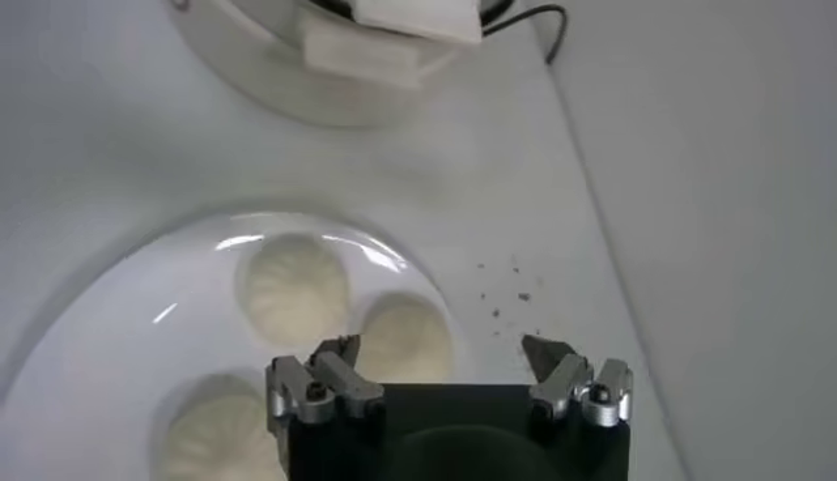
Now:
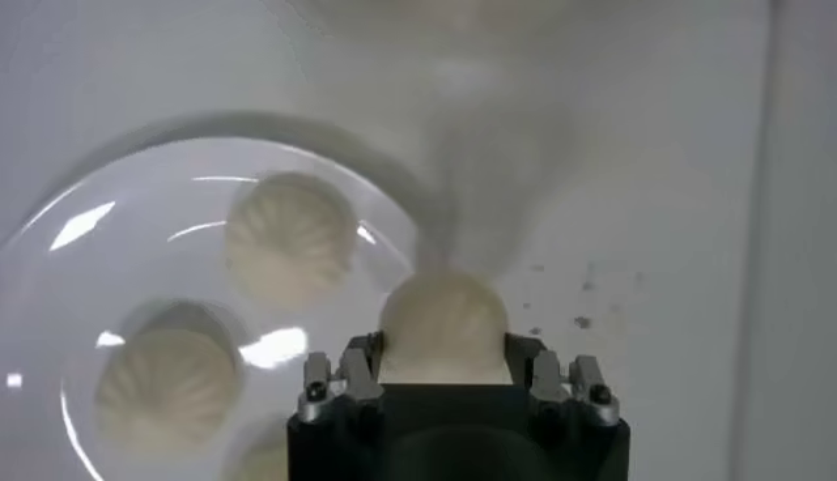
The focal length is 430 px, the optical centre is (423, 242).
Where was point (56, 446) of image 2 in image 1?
out of view
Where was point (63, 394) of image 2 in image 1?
out of view
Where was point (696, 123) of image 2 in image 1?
[599, 116]
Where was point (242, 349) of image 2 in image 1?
hidden
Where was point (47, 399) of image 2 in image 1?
out of view
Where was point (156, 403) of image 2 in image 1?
out of view
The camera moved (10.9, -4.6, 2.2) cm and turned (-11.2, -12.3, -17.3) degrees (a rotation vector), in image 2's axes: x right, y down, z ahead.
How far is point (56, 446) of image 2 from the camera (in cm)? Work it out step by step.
In image 1: out of view, so can't triangulate
Depth ≈ 30.8 cm
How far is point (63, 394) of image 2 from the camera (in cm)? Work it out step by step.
In image 1: out of view, so can't triangulate
Depth ≈ 30.8 cm
